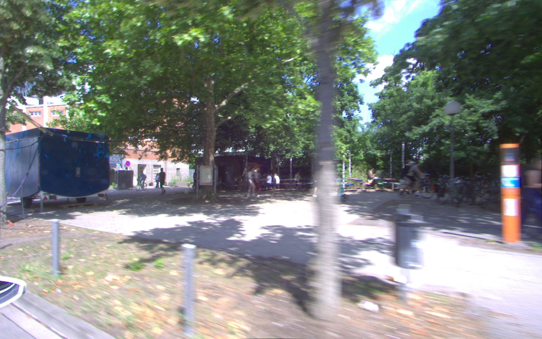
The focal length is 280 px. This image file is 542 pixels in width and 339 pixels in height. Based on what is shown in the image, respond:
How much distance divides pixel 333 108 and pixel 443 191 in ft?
36.2

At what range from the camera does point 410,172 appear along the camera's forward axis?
13.7m

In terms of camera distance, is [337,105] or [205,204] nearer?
[337,105]

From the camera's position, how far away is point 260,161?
29.1m

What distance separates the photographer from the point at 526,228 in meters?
5.64

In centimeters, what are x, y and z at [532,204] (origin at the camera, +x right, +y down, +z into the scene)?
(518, 56, 549)

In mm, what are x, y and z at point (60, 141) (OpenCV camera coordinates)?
(-8090, -1215, 10647)

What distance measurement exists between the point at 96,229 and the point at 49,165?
5.69 meters

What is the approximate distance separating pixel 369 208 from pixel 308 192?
809cm

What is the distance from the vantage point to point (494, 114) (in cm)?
1717

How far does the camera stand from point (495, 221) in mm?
7616

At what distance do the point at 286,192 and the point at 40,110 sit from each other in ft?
125

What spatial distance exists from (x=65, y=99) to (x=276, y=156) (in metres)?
18.6

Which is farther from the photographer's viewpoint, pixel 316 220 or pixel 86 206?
pixel 86 206

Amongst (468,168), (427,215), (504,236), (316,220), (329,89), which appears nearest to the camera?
(329,89)

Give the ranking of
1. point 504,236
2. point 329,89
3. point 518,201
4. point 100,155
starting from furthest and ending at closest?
point 100,155, point 504,236, point 518,201, point 329,89

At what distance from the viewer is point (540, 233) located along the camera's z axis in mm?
5483

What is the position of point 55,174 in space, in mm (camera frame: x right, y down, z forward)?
(-8183, 2, 10487)

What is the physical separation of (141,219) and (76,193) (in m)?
4.96

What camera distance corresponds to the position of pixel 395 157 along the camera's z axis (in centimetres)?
2699

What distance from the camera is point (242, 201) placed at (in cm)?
1285

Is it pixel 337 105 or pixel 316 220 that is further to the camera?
pixel 316 220

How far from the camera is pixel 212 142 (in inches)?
521
